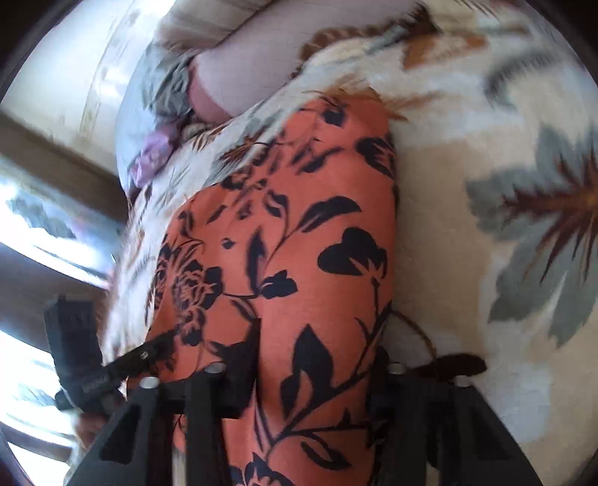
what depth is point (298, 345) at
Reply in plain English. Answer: Close to 0.085 metres.
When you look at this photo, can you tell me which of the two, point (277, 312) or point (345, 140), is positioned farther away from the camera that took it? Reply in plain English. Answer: The more distant is point (345, 140).
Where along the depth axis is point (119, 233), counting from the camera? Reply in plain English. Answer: Roughly 0.948 metres from the viewpoint.
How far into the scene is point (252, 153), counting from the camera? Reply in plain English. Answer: Maybe 0.282 metres.
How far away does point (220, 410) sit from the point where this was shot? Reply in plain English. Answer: About 0.066 metres from the camera.
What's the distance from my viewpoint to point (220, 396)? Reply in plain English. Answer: 0.070 metres or so.
